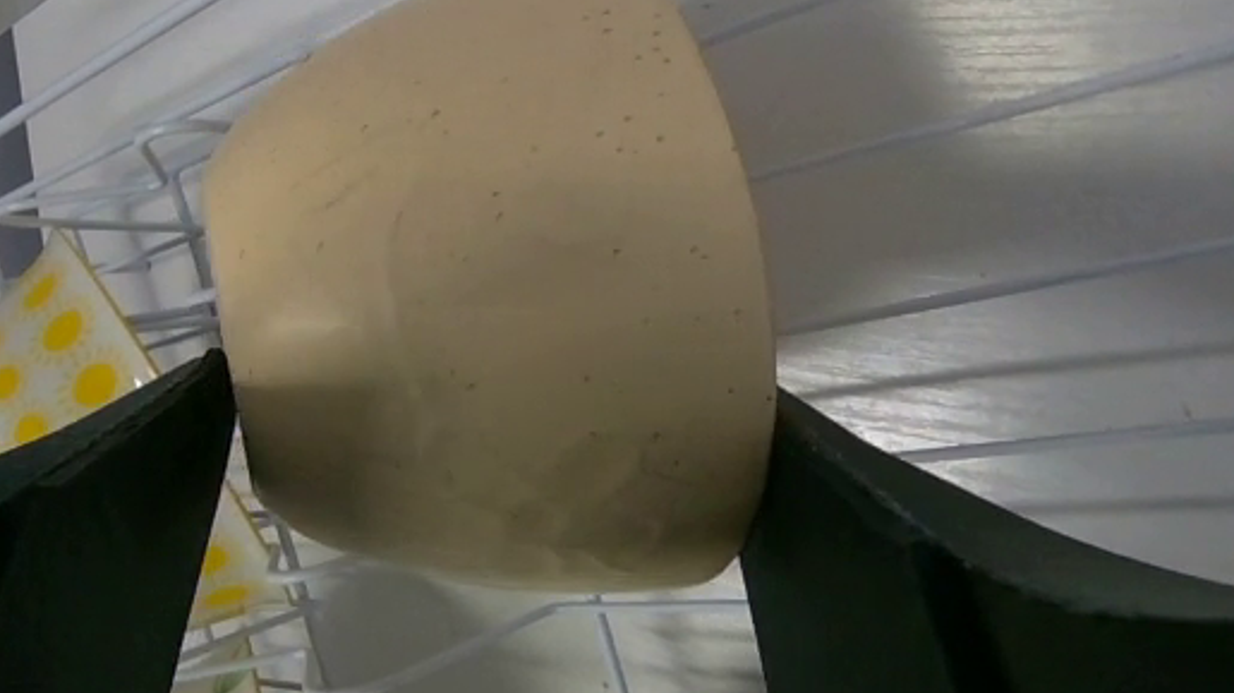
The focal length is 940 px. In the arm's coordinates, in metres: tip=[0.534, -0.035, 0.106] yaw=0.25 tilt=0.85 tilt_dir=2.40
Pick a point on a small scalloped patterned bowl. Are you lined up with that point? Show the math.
Small scalloped patterned bowl: pixel (51, 353)
Spot straight below the gripper: (476, 386)
Error right in the image ≈ -0.117 m
Error up in the image ≈ -0.013 m (measured in the arm's xy plane; from this camera angle, the point appears above the landing spot)
Image right, in the arm's axes = (cos(yaw), sin(yaw)) = (cos(0.25), sin(0.25)) = (0.969, 0.247)
Image up, in the arm's axes = (-sin(yaw), cos(yaw)) = (-0.247, 0.969)
Move = error right × image right + error up × image up = -0.117 × (0.969, 0.247) + (-0.013) × (-0.247, 0.969) = (-0.110, -0.041) m
New position = tip + move = (0.534, -0.035) + (-0.110, -0.041) = (0.424, -0.076) m
Distance to move = √((-0.110)² + (-0.041)²) = 0.117 m
Lined up (within 0.02 m)? 0.117 ≥ 0.02, so no
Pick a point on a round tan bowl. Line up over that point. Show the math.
Round tan bowl: pixel (482, 226)
Spot straight below the gripper: (476, 386)
Error right in the image ≈ 0.023 m
Error up in the image ≈ 0.032 m
Image right, in the arm's axes = (cos(yaw), sin(yaw)) = (cos(0.25), sin(0.25)) = (0.969, 0.247)
Image up, in the arm's axes = (-sin(yaw), cos(yaw)) = (-0.247, 0.969)
Move = error right × image right + error up × image up = 0.023 × (0.969, 0.247) + 0.032 × (-0.247, 0.969) = (0.014, 0.037) m
New position = tip + move = (0.534, -0.035) + (0.014, 0.037) = (0.548, 0.002) m
Distance to move = √(0.014² + 0.037²) = 0.040 m
Lined up before the move (within 0.02 m)? 0.040 ≥ 0.02, so no
